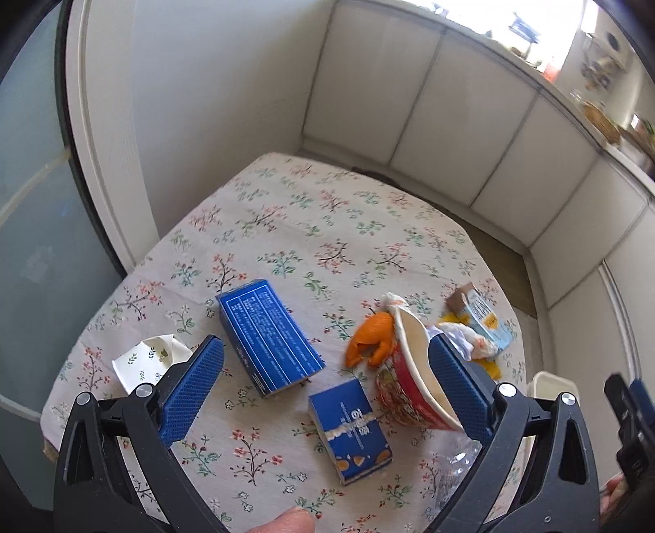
Question: The tipped red paper cup at (408, 378) closer than the large blue box at (268, 336)? Reply YES or NO.
Answer: YES.

Question: In this picture, how far from the camera is pixel (317, 200)?
Answer: 16.7 inches.

Question: How far back from the lens is the folded leaf-print paper at (150, 360)?
Answer: 7.2 inches.

Question: Depth of the small blue box at (349, 430) from the viewer?
Answer: 8.1 inches.

Question: From where the camera sits, does the orange peel at (371, 340) lie nearer than pixel (412, 266)? Reply YES or NO.
Answer: YES.

Question: Quick one: depth of pixel (460, 312)?
Answer: 13.1 inches.

Question: camera to pixel (308, 60) distance pls
Answer: 26.0 inches.

Question: Depth to pixel (312, 413), please.
Answer: 8.6 inches.

